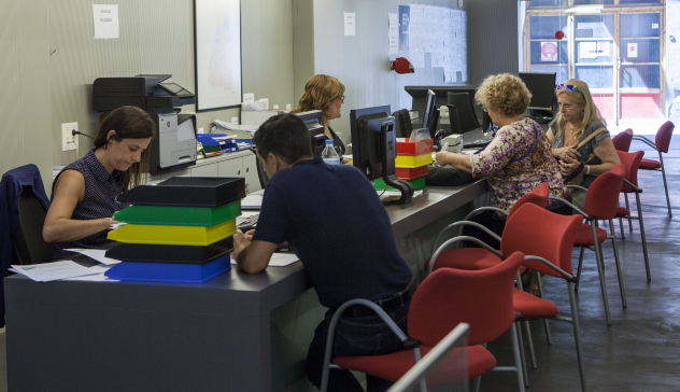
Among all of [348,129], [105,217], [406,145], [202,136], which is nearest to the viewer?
[105,217]

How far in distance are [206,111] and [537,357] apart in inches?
125

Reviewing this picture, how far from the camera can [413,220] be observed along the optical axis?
9.45 ft

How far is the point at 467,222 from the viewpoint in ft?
9.94

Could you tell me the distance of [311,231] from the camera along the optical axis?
206 cm

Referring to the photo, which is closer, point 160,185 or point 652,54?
point 160,185

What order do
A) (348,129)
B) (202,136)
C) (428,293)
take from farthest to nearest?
(348,129) → (202,136) → (428,293)

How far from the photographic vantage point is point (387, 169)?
3.18 meters

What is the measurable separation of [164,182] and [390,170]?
52.0 inches

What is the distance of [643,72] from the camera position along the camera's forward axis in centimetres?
1090

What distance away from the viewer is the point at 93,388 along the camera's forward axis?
6.82ft

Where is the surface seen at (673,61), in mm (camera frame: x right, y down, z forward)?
(5248, -2111, 10961)

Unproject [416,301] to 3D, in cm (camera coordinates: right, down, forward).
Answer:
(22, 30, 200)

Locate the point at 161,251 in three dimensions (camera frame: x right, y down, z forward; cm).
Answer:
(-51, 16, 201)

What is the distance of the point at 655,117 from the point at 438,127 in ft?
21.3

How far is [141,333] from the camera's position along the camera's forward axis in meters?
2.01

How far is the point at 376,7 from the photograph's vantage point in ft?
26.2

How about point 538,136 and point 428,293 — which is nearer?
point 428,293

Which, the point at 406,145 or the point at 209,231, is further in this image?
the point at 406,145

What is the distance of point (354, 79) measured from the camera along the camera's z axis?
24.6 feet

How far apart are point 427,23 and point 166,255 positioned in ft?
26.4

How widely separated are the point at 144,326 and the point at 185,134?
2.49 m

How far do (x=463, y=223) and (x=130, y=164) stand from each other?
4.64 feet
